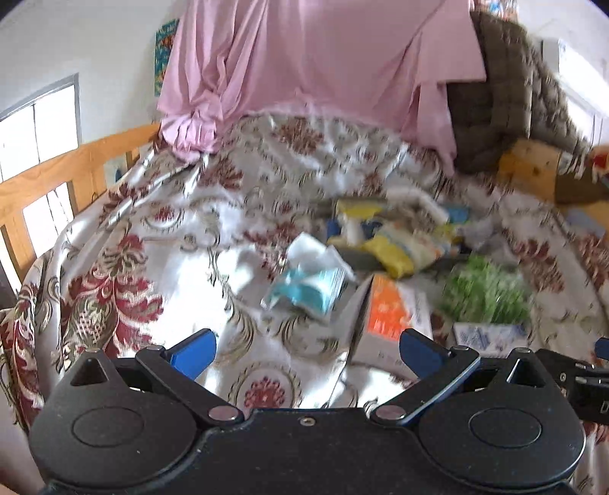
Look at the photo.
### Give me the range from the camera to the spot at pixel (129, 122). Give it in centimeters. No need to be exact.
102 centimeters

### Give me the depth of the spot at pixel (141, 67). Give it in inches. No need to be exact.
35 inches

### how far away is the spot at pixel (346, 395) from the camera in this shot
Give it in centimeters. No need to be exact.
25 centimeters

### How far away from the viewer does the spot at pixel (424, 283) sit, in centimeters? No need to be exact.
42 centimeters

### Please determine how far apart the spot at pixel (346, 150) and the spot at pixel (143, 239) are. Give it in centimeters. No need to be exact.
61 centimeters

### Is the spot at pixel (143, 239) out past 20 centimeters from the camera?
Yes

